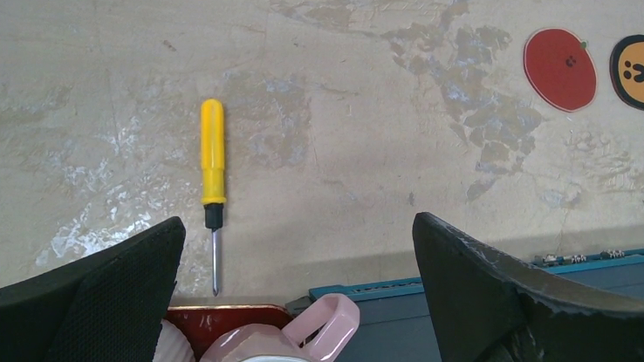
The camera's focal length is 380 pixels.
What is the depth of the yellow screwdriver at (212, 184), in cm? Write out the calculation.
Real size: about 14.8 cm
Edge pixels: (211, 99), (215, 296)
Size in pixels = sqrt((215 - 211)^2 + (296 - 99)^2) = 197 px
Depth = focal length * real size / size in pixels = 380 * 14.8 / 197 = 28.5 cm
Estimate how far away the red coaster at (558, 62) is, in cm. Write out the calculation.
Real size: about 8.8 cm
Edge pixels: (543, 29), (576, 110)
Size in pixels = sqrt((576 - 543)^2 + (110 - 29)^2) = 87 px
Depth = focal length * real size / size in pixels = 380 * 8.8 / 87 = 38.4 cm
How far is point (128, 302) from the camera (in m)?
0.103
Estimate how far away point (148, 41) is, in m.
0.303
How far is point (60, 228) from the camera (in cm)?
27.0
